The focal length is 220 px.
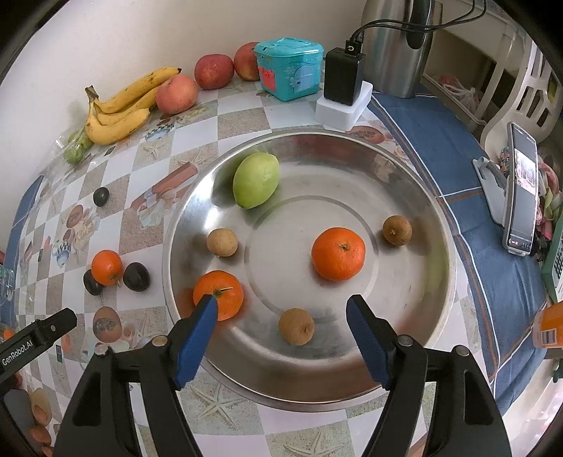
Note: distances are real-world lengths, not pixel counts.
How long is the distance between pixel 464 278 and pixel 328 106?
239 millimetres

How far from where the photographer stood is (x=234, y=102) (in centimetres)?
27.3

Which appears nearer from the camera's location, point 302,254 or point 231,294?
point 231,294

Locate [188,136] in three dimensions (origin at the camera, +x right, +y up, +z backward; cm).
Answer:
(-12.3, 14.2, -24.7)

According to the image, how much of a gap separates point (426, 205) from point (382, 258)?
0.063 meters

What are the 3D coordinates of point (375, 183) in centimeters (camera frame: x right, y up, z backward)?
(9.2, 5.6, -18.9)

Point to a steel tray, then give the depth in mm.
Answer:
(432, 246), 149 mm

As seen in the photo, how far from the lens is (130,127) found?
26.1 cm

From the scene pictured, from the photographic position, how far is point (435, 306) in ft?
0.413

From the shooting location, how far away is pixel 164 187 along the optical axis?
0.712ft

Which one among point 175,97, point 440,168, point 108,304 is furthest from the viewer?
point 175,97

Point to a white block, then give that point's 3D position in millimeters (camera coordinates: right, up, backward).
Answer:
(342, 114), at (73, 149, -213)

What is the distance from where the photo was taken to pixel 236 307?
14.5 centimetres

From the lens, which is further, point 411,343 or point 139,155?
point 139,155

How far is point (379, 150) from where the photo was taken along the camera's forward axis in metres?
0.175

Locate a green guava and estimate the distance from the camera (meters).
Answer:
(256, 180), 0.171 meters

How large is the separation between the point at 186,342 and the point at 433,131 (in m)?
0.373

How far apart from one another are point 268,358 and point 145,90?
0.450 m

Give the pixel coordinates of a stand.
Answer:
[490, 188]

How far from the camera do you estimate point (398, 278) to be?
0.161m

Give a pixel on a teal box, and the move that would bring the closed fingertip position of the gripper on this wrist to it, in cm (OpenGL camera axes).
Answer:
[288,68], offset (1.0, 25.8, -8.2)

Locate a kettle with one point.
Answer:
(397, 45)

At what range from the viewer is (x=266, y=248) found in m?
0.181
